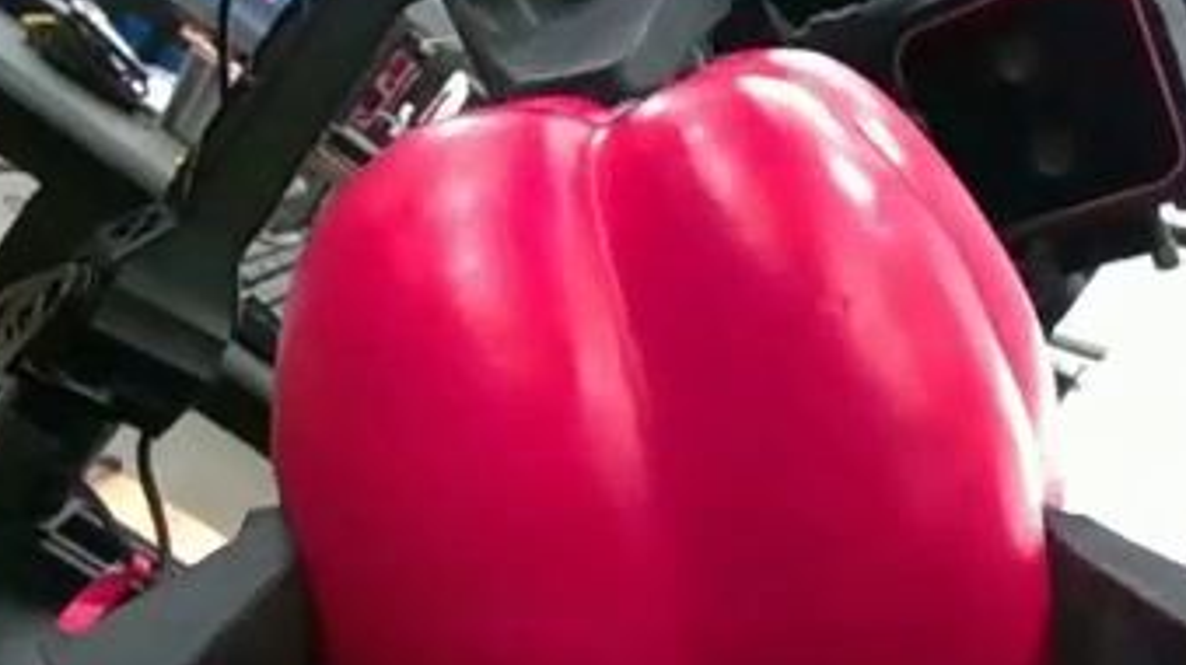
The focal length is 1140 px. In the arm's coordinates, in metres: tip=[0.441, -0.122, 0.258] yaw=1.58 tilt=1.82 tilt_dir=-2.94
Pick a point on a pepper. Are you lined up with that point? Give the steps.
Pepper: pixel (666, 481)
Going straight down, the gripper lands: below the picture
Offset right in the picture: about -0.008 m
Offset up in the picture: about -0.021 m (measured in the arm's xy plane; from this camera angle, the point appears above the landing spot)
Picture right, in the arm's axes = (cos(yaw), sin(yaw)) = (cos(1.58), sin(1.58)) = (-0.009, 1.000)
Picture up, in the arm's axes = (-sin(yaw), cos(yaw)) = (-1.000, -0.009)
Move = offset right * picture right + offset up * picture up = -0.008 * (-0.009, 1.000) + (-0.021) * (-1.000, -0.009) = (0.021, -0.008) m
New position = tip + move = (0.441, -0.122) + (0.021, -0.008) = (0.462, -0.130) m
Length of the move = sqrt(0.021^2 + (-0.008)^2) = 0.022 m
Lined up (within 0.02 m)? 0.022 >= 0.02, so no
